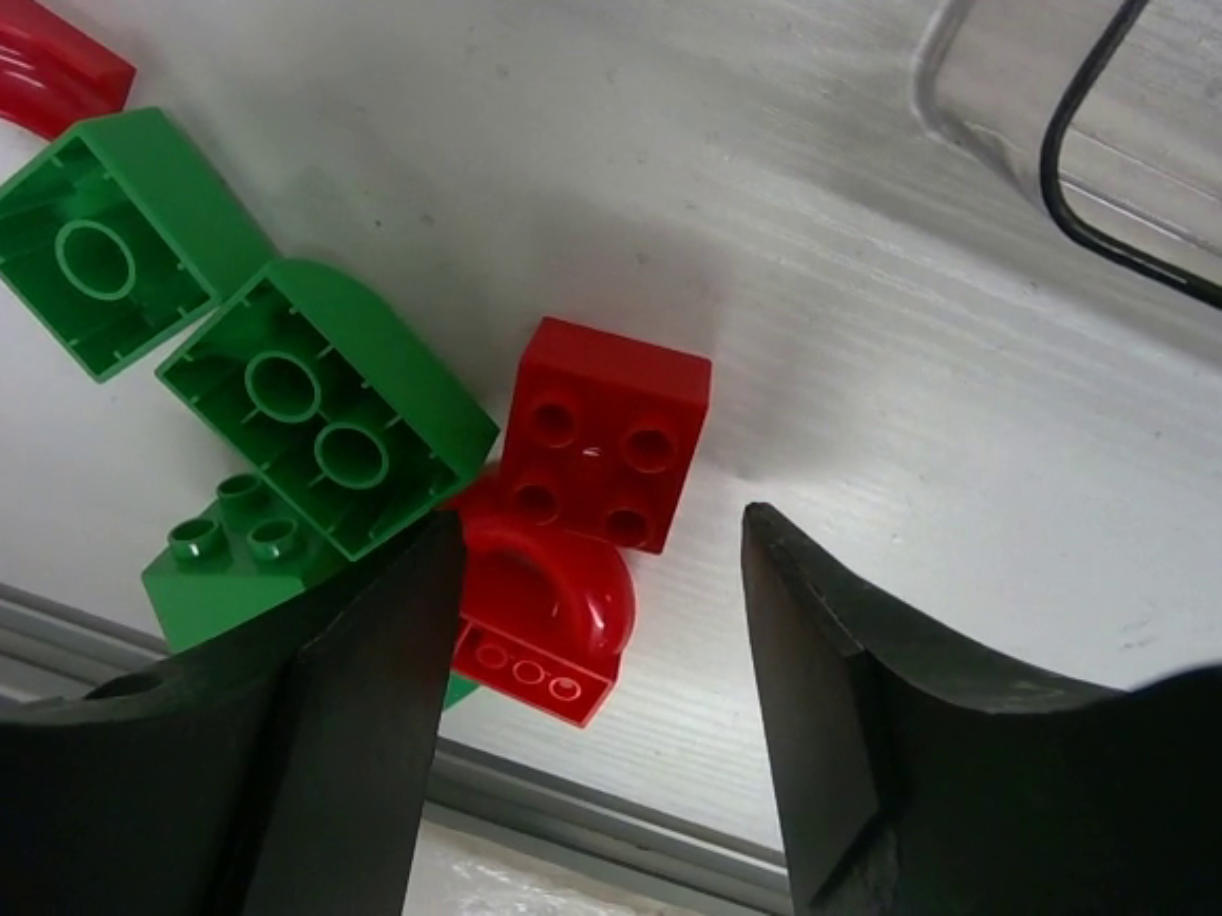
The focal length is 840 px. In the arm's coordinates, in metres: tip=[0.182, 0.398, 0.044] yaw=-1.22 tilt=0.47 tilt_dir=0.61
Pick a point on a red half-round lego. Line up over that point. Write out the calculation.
Red half-round lego: at (24, 66)
Spot straight below the gripper: (601, 523)
Error right in the image: about -0.089 m
Error up in the image: about 0.077 m
Image right, in the arm's axes = (cos(yaw), sin(yaw)) = (cos(-1.22), sin(-1.22)) = (0.344, -0.939)
Image up, in the arm's axes = (-sin(yaw), cos(yaw)) = (0.939, 0.344)
Move = error right * image right + error up * image up = -0.089 * (0.344, -0.939) + 0.077 * (0.939, 0.344) = (0.042, 0.110) m
Goal = tip + move = (0.182, 0.398) + (0.042, 0.110) = (0.224, 0.508) m
Length of the move = sqrt(0.042^2 + 0.110^2) = 0.118 m
Lined up before moving (within 0.02 m)? 0.118 >= 0.02, so no
